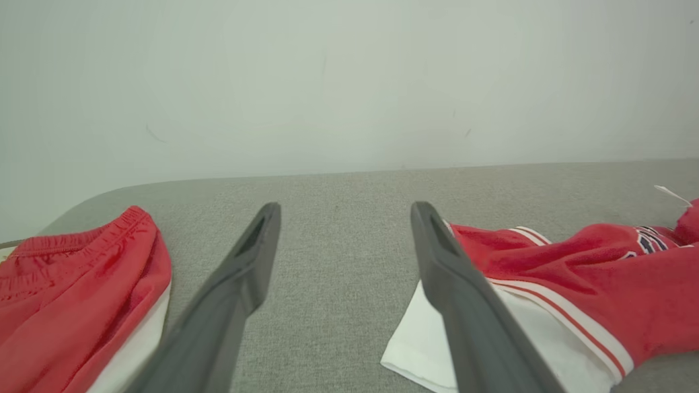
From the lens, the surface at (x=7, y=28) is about 460 millimetres away.
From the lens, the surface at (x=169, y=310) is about 249 millimetres away.
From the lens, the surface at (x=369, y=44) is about 522 millimetres away.
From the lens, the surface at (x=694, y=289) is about 210 millimetres away.
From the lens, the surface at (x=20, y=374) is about 165 millimetres away.
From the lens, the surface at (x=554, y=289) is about 225 millimetres away.
